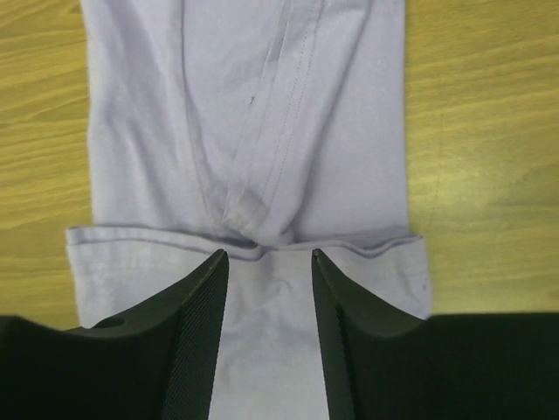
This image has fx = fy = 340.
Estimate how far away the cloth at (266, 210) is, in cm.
25.0
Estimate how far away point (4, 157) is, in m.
0.279
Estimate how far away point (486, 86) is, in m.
0.203
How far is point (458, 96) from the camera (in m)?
0.206
